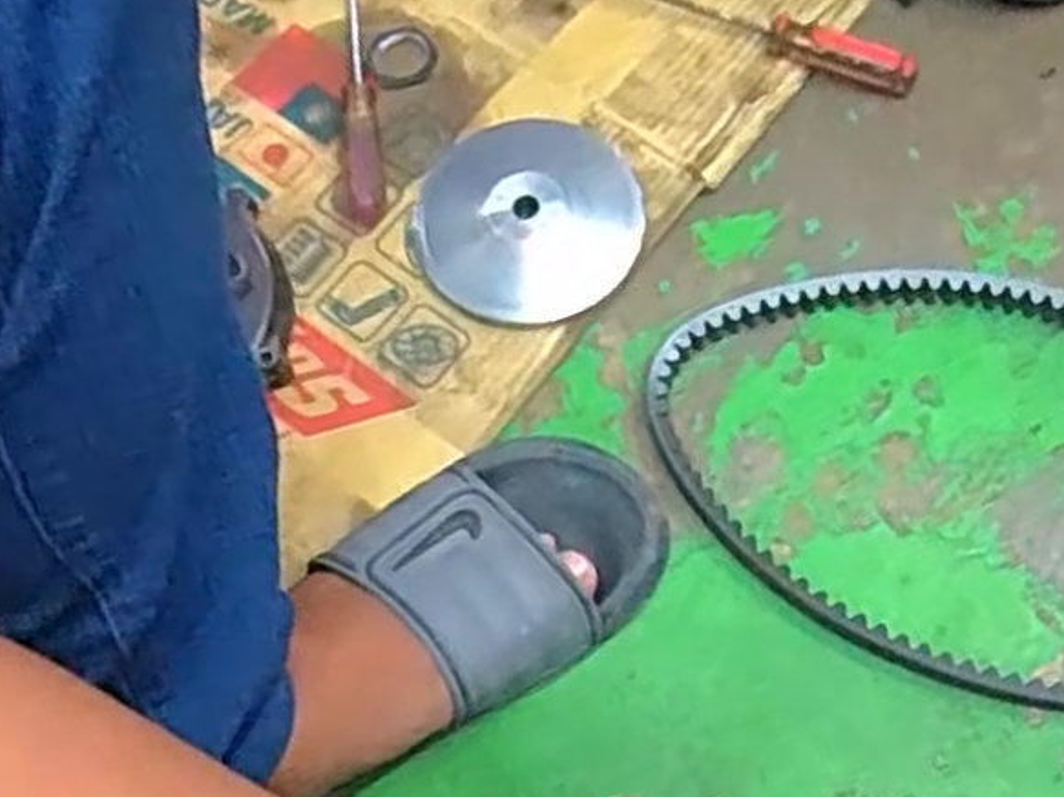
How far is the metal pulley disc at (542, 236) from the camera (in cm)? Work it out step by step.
Edge pixels: (409, 223), (646, 223)
True size ≈ 12.9 cm
Size in the image = 646 − 409 = 237 px
Focal length ≈ 1250 px
Depth = focal length × true size / size in the image = 1250 × 12.9 / 237 = 68.0 cm
